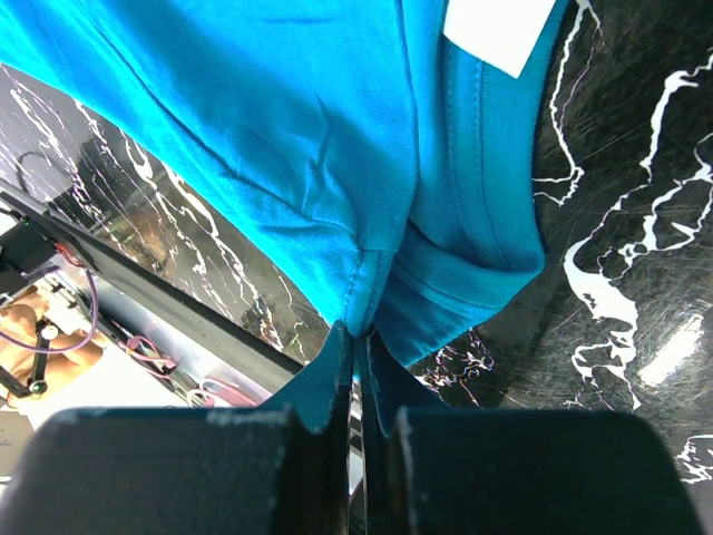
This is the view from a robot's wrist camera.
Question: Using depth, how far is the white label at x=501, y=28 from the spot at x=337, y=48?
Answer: It comes to 4.6 cm.

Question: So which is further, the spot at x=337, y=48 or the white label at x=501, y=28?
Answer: My answer is the spot at x=337, y=48.

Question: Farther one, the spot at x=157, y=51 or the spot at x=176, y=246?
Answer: Probably the spot at x=176, y=246.

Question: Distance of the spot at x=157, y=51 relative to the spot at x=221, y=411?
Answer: 16.3 cm

